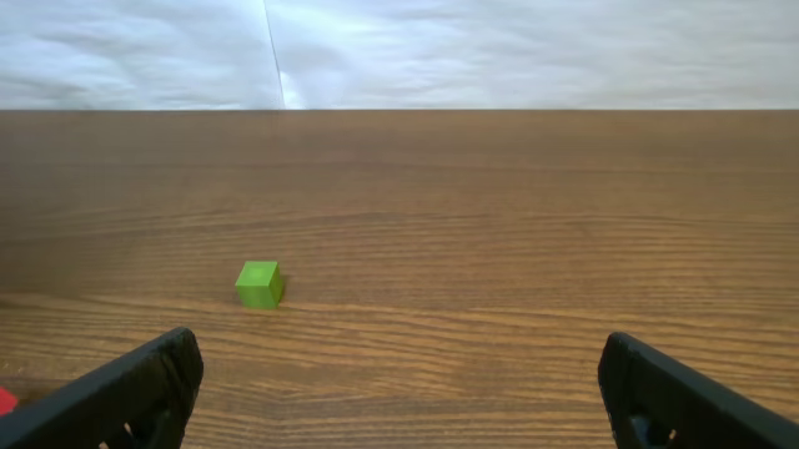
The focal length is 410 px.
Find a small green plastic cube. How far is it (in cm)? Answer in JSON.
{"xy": [259, 284], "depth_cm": 31.5}
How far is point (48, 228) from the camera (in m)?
0.419
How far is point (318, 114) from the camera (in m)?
0.623
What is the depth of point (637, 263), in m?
0.351
